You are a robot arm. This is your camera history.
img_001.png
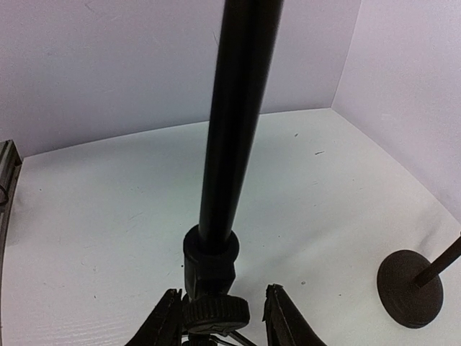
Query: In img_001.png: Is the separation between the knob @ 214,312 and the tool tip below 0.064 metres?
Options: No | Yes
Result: Yes
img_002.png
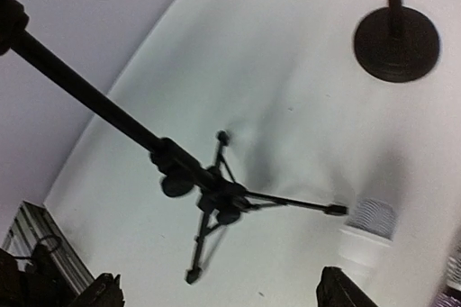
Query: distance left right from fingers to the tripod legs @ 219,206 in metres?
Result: right: 0.002 metres
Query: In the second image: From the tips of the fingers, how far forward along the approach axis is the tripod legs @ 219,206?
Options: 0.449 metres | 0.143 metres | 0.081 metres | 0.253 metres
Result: 0.143 metres
